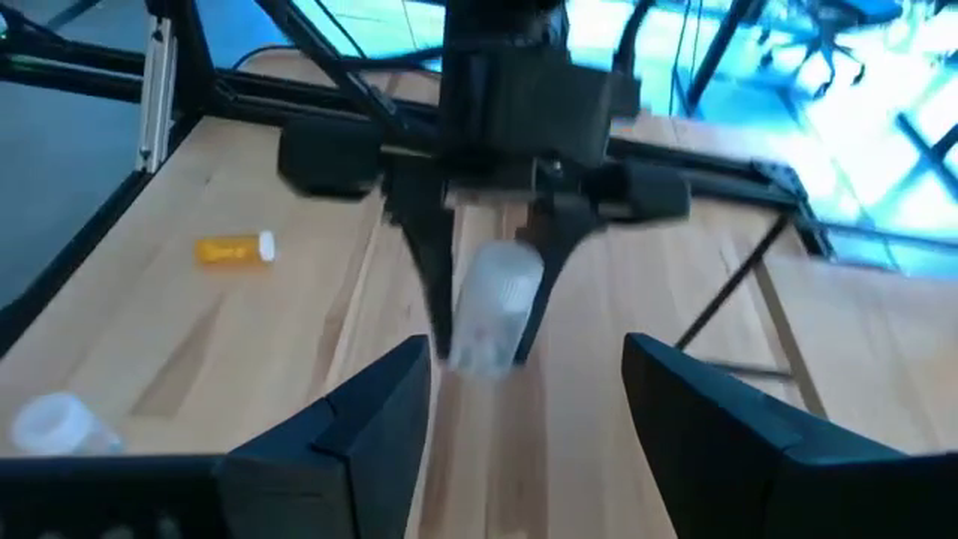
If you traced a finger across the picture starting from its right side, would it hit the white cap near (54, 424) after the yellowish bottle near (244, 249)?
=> yes
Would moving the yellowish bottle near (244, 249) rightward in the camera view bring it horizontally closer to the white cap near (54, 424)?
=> no
